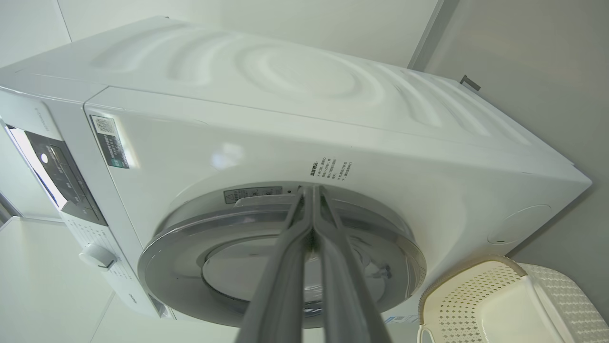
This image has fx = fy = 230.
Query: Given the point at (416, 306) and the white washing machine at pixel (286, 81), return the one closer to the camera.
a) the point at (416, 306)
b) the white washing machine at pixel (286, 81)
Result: b)
